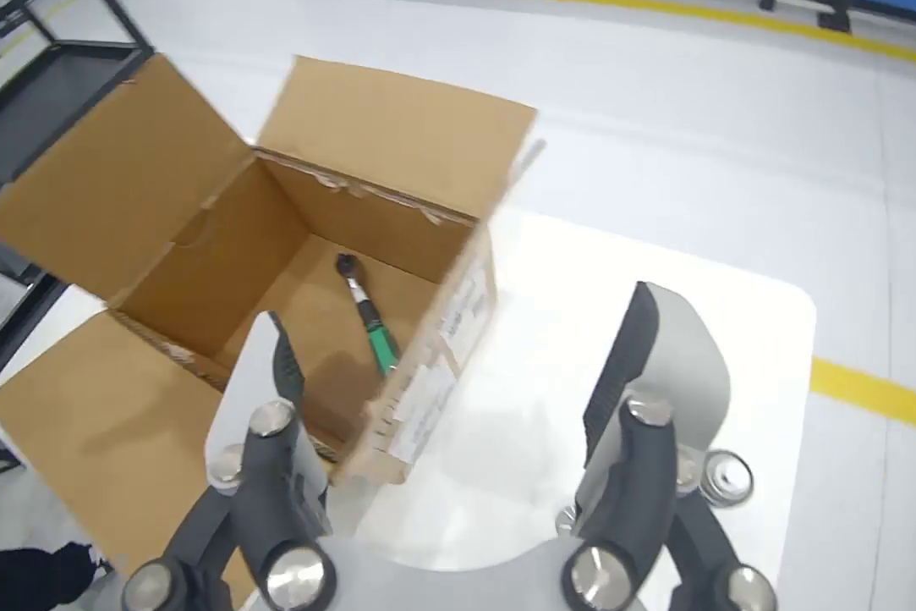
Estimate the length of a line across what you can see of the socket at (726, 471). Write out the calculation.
Physical span ≈ 4.1 cm
Endpoints: (726, 451), (726, 507)
Span in pixels = 507 - 451 = 56 px
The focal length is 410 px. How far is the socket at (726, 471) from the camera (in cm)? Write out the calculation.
Distance from the camera = focal length × physical span / span in pixels = 410 × 4.1 / 56 = 30.0 cm
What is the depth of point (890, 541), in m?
0.776
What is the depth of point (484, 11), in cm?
197.7
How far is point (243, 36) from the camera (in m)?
2.136
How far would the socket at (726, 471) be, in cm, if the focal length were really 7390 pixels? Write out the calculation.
Distance from the camera = focal length × physical span / span in pixels = 7390 × 4.1 / 56 = 541.1 cm
